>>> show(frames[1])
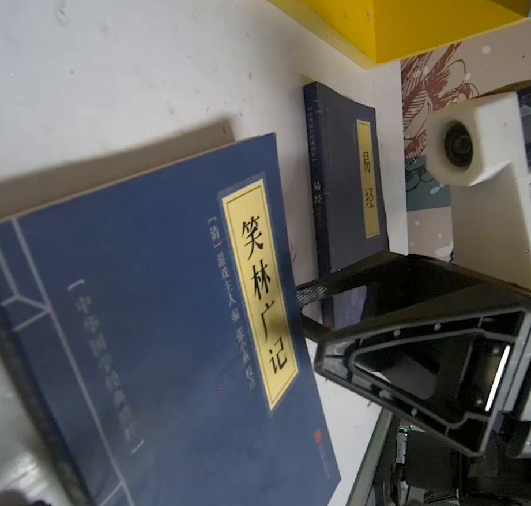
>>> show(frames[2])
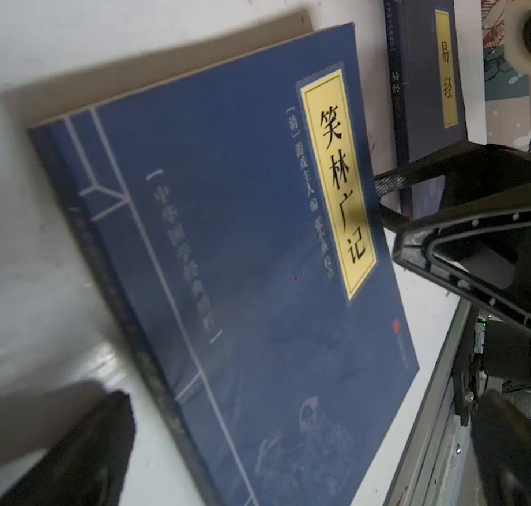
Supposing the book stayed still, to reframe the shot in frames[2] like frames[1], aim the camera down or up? Up
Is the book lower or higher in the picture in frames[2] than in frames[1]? Higher
